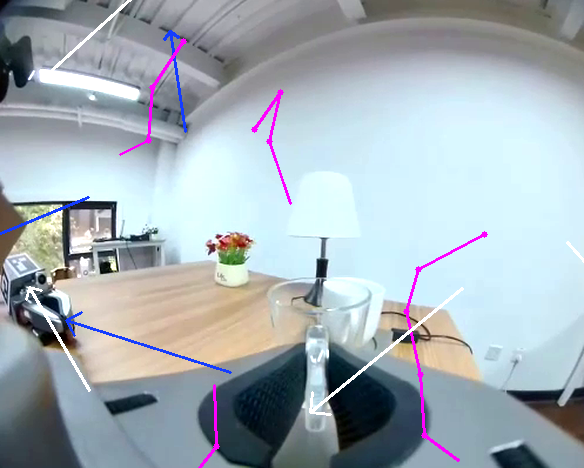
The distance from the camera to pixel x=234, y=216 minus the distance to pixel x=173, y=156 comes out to -1030 millimeters.
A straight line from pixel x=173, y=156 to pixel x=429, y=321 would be 3725 millimeters long.
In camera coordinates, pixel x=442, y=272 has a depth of 747 millimeters.
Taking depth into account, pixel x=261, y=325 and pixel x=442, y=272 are 967 millimeters apart.
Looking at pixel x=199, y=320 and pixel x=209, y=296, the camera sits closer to pixel x=199, y=320.
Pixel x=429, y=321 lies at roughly 358 millimeters from the camera.
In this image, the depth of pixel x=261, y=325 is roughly 365 millimeters.
